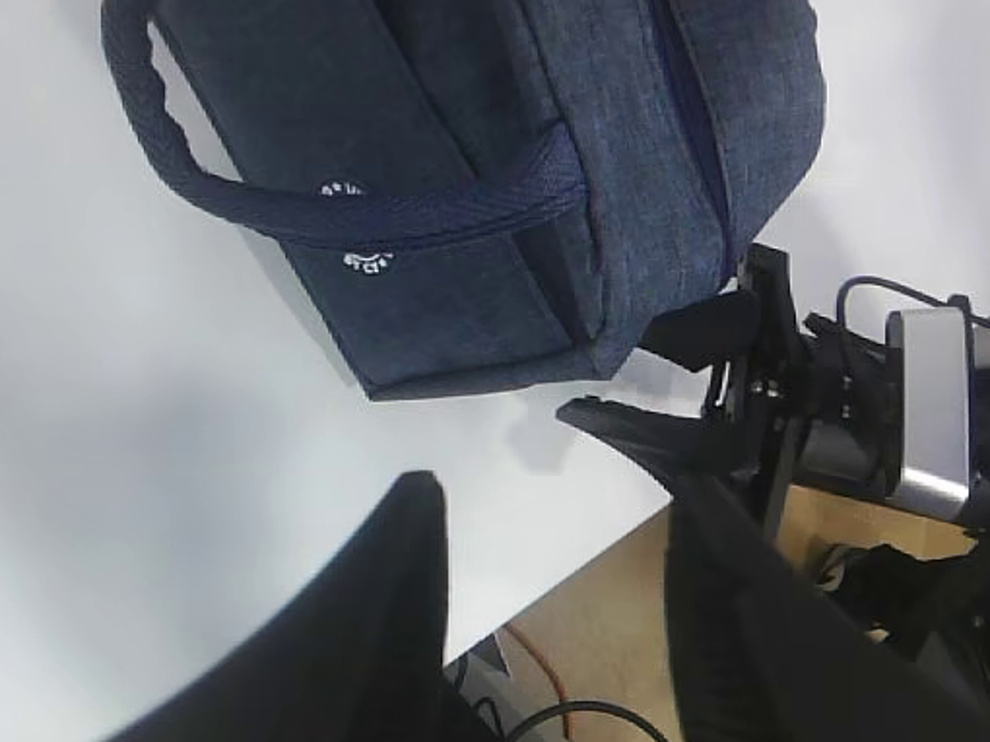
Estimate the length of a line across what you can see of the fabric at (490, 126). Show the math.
Actual size ≈ 19.5 cm
Opposite edges: (134, 126), (820, 126)
Size in the image = 820 − 134 = 686 px
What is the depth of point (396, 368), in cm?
34.1
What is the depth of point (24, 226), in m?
0.316
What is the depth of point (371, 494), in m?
0.380
